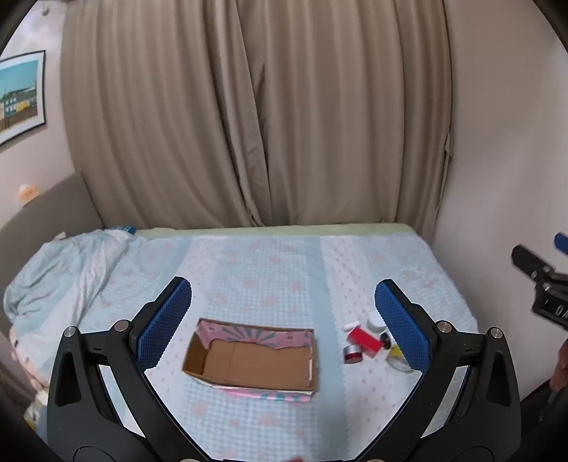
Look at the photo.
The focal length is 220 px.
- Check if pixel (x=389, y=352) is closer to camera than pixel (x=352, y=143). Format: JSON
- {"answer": true}
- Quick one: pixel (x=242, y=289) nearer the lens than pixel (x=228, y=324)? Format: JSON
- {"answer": false}
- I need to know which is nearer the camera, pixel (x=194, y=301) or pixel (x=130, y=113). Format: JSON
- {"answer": "pixel (x=194, y=301)"}
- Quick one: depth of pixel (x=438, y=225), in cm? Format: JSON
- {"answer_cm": 91.9}
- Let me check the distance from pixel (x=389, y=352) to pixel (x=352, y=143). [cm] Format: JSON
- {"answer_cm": 77.9}
